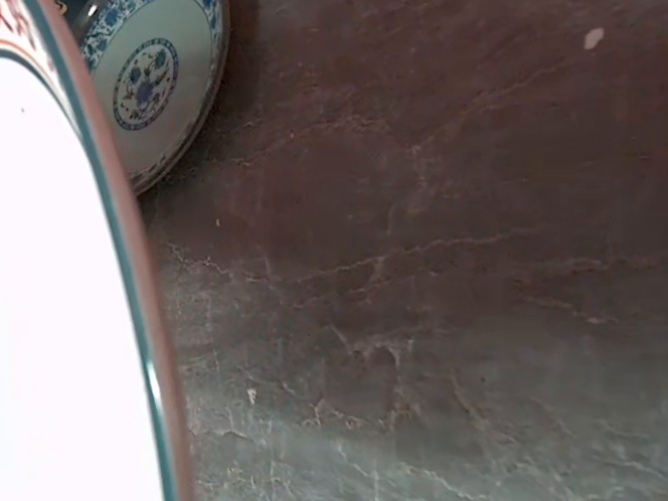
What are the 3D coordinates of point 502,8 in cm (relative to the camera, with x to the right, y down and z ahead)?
(6.2, -8.9, 27.8)

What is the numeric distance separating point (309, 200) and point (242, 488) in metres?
0.117

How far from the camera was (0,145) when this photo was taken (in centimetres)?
14.8

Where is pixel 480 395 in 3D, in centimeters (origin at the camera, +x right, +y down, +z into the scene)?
(4.5, 4.5, 25.1)

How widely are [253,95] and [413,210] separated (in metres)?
0.107

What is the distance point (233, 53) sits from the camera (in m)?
0.349

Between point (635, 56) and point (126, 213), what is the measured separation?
21.7 centimetres

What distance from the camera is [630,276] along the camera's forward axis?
23.7 centimetres

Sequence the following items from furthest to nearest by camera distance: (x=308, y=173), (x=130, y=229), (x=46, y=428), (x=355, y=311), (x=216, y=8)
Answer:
(x=216, y=8) → (x=308, y=173) → (x=355, y=311) → (x=46, y=428) → (x=130, y=229)

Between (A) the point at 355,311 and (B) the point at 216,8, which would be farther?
(B) the point at 216,8

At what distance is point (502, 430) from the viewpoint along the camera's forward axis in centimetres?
24.6

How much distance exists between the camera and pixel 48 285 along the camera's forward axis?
144 millimetres

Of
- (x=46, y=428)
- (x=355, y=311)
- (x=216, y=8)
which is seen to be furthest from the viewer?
(x=216, y=8)

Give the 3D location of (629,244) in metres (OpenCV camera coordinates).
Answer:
(0.088, -0.003, 0.240)

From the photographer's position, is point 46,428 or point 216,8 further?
point 216,8

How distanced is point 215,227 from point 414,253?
4.06 inches

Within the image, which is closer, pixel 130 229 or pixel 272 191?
pixel 130 229

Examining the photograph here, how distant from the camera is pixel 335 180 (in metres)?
0.299

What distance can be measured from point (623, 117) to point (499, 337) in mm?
79

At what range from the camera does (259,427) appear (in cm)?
29.1

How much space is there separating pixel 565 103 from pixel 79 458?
19.9cm

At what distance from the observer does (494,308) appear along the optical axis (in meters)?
0.255

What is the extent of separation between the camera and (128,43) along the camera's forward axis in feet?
1.293
